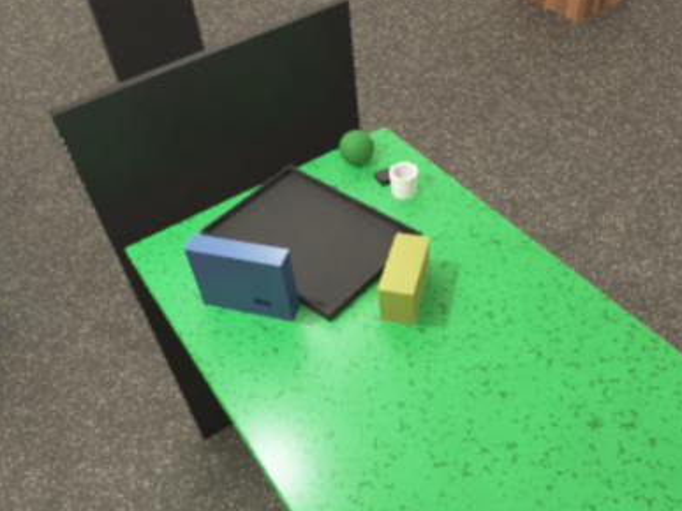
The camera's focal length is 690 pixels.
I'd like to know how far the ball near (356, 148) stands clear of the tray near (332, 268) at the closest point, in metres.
~0.066 m

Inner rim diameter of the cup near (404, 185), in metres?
~0.042 m

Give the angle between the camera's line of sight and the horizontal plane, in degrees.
~45°

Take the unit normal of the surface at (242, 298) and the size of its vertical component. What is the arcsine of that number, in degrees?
~0°

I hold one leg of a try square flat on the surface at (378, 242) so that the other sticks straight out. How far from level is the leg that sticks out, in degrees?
~90°

